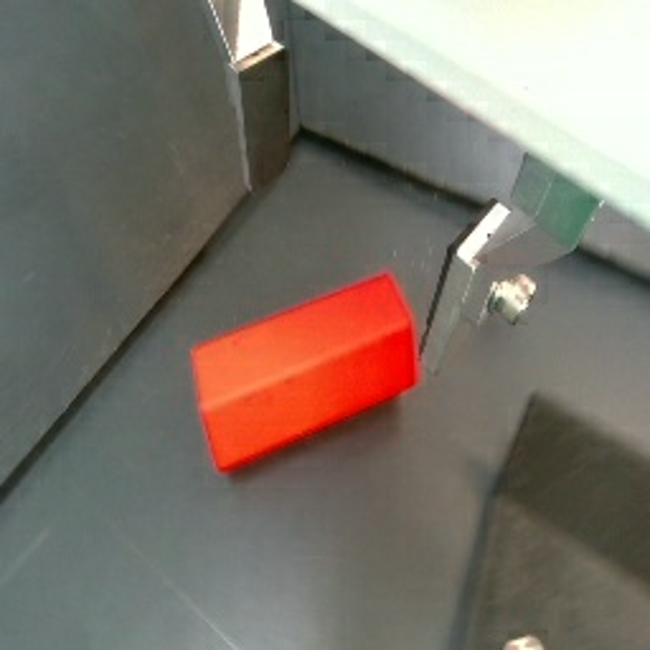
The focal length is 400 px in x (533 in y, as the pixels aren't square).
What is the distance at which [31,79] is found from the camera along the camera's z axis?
0.690 feet

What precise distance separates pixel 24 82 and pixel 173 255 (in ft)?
0.328

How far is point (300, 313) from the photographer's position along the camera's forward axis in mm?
189

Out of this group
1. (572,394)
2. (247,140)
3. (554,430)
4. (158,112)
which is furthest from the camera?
(158,112)

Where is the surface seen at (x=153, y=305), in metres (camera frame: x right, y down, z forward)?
(-0.104, -0.010, 0.252)

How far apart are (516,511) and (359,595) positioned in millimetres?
78

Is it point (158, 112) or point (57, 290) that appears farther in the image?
point (158, 112)

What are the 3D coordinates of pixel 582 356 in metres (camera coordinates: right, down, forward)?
(0.154, 0.013, 0.229)

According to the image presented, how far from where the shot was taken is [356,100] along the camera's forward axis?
308mm

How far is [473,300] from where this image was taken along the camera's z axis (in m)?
0.115

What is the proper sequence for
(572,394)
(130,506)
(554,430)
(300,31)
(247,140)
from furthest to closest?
(300,31), (572,394), (130,506), (554,430), (247,140)

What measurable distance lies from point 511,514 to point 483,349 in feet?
0.249

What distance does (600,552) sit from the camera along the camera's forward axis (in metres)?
0.171

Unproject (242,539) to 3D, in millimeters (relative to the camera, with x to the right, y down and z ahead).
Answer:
(-35, 75, 187)

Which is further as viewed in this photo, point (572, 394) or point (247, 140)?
point (572, 394)

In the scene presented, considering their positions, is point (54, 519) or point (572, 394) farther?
point (572, 394)

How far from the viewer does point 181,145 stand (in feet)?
0.855

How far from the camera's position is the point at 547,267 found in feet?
0.862

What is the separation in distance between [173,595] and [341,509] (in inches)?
3.19

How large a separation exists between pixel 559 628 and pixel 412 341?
10.6cm

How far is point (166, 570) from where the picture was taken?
18.1 centimetres

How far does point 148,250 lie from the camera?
24.4cm

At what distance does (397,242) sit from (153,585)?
20.9cm
